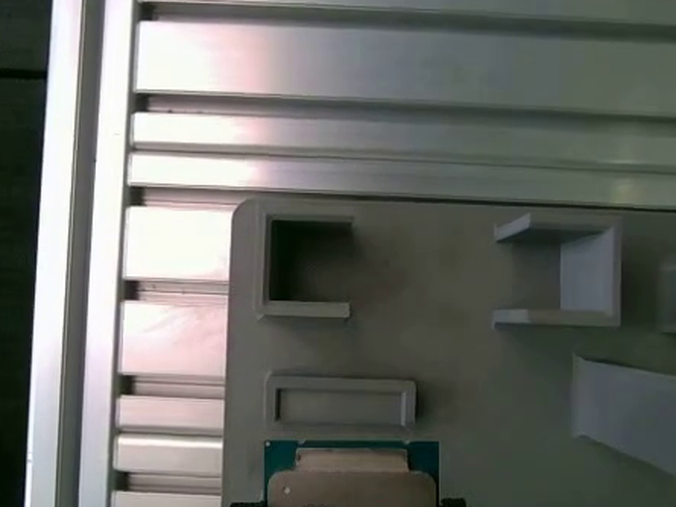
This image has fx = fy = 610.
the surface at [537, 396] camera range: 244 millimeters
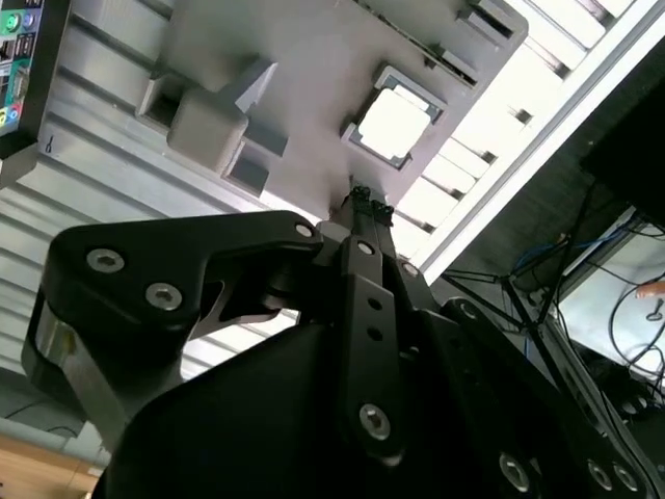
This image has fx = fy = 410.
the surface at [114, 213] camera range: 373 millimeters
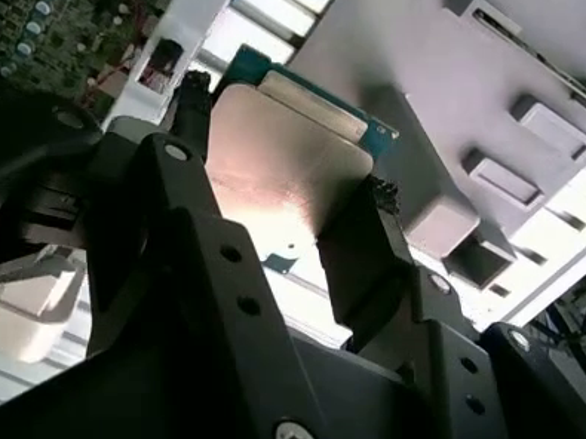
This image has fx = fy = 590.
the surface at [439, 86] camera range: 390 millimeters
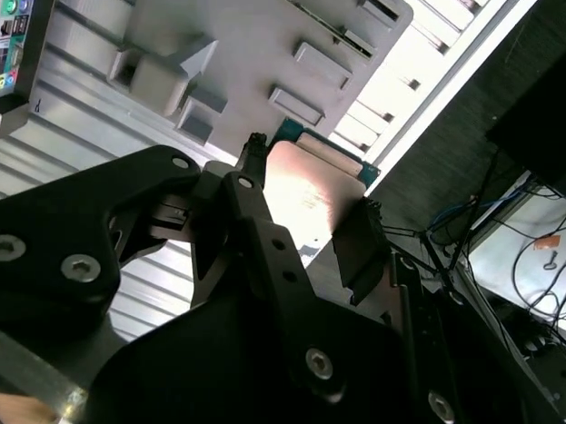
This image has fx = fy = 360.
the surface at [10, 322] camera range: 57 millimeters
